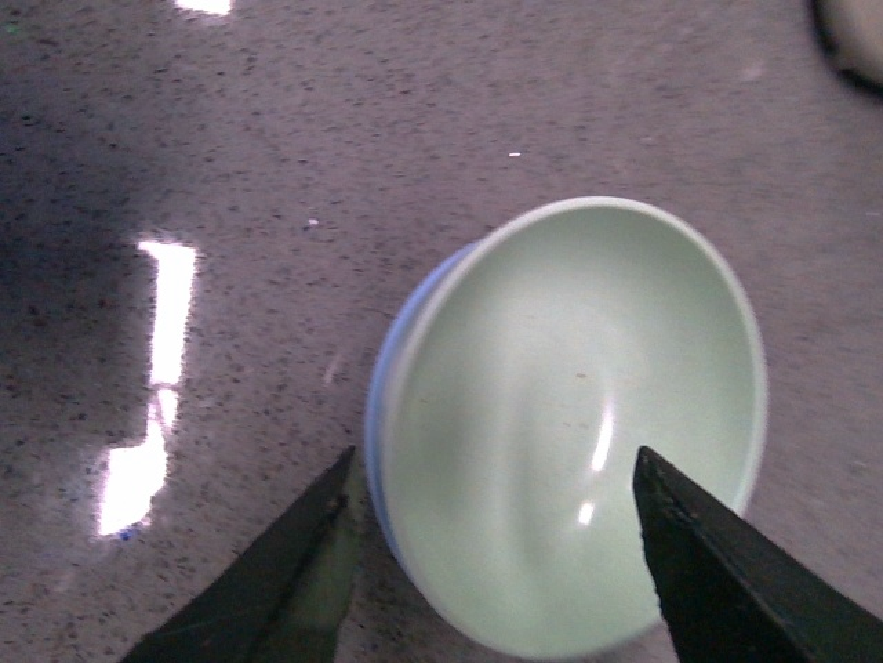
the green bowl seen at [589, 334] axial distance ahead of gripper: 4.7in
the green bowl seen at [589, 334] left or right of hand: right
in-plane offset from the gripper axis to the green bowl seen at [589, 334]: right by 2.0in and down by 1.6in
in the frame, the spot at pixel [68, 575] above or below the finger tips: below
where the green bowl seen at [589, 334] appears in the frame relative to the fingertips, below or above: above
